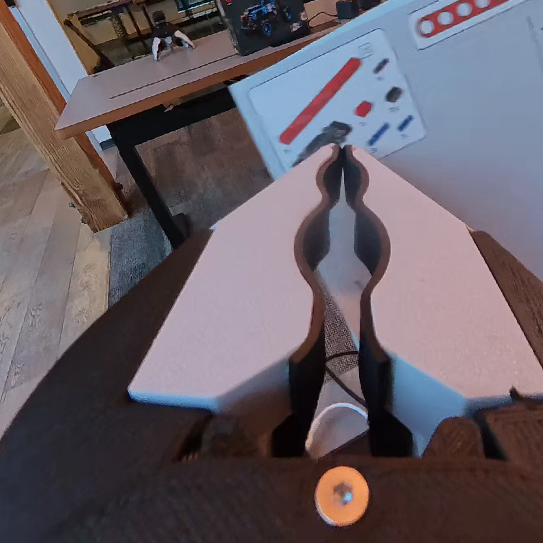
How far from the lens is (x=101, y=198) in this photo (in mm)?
2332

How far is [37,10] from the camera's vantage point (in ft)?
9.480

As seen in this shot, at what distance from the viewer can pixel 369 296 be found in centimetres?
8.1

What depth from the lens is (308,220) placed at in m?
0.099

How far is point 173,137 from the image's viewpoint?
3227 mm

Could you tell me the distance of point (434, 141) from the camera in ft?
0.517

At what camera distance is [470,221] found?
0.549ft

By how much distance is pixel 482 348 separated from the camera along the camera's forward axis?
2.76 inches

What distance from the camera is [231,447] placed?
0.064 meters
